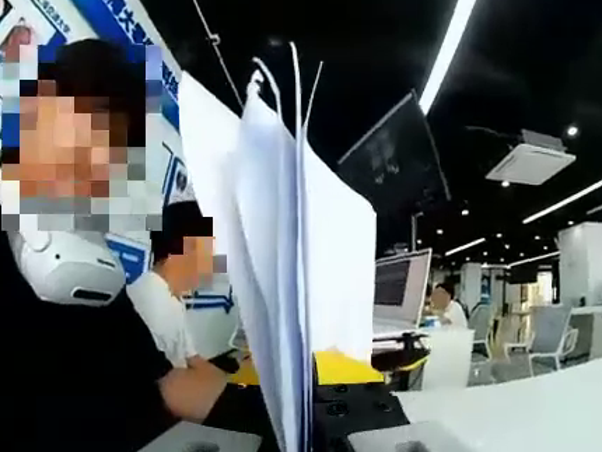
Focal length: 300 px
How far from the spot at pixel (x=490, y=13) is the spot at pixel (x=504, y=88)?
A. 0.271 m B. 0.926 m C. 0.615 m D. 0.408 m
B
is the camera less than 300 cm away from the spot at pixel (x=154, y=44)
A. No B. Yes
B
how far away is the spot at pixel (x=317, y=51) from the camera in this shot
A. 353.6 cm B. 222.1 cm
B
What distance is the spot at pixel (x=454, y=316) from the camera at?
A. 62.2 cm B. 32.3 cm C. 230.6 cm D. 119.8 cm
C
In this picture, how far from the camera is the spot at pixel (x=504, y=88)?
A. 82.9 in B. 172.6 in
A
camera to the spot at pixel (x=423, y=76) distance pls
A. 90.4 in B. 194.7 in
A
